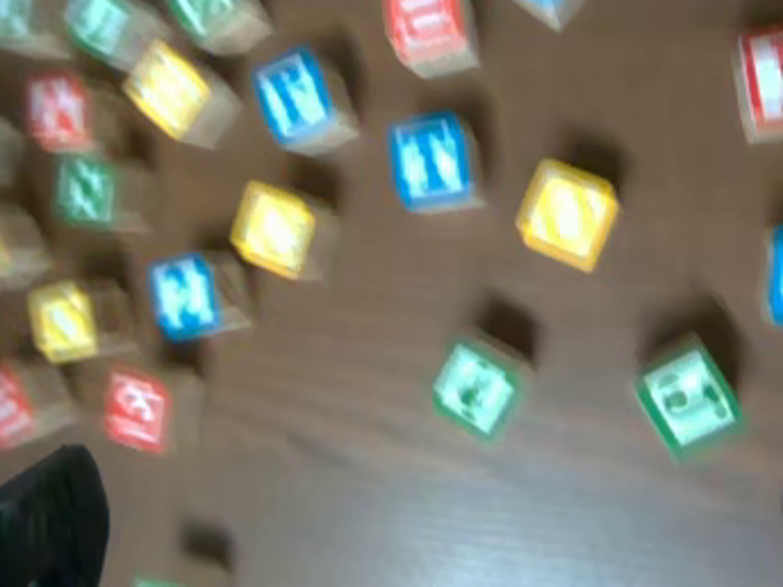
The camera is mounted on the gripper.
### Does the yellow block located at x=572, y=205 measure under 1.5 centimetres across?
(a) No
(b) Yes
a

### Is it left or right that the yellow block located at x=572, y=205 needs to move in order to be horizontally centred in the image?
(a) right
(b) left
b

